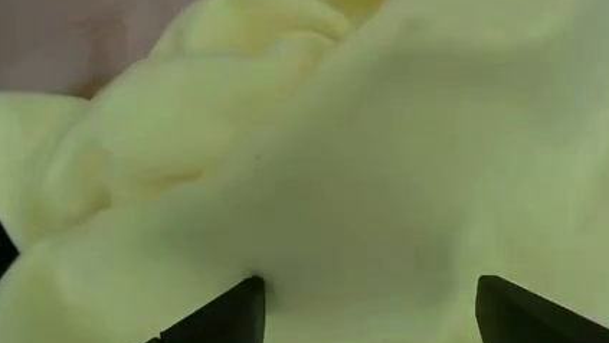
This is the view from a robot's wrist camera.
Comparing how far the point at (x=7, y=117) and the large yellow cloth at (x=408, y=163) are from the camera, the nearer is the large yellow cloth at (x=408, y=163).
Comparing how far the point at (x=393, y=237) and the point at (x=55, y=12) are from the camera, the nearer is the point at (x=393, y=237).
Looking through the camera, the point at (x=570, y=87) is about 13 cm away.
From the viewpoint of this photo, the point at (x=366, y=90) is 12 cm away.
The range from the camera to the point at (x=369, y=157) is 13 cm.
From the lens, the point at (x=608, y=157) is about 14 cm away.
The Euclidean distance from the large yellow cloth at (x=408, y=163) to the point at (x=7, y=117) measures 12 cm.
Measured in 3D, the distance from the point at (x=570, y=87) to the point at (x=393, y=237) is 7 cm.
